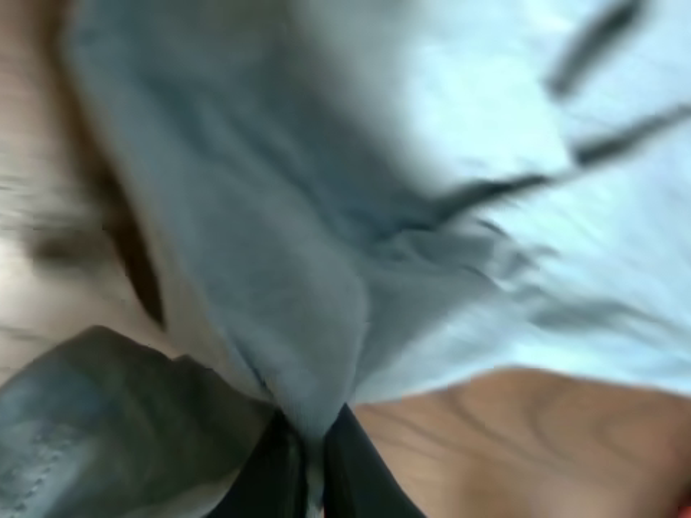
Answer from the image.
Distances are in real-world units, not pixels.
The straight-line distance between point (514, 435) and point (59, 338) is twenty-eight centimetres.
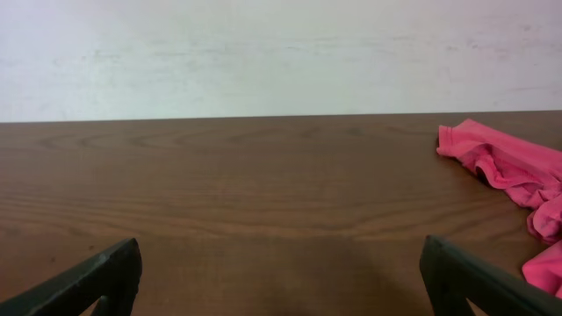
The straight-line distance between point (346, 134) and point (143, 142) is thirty-eight centimetres.
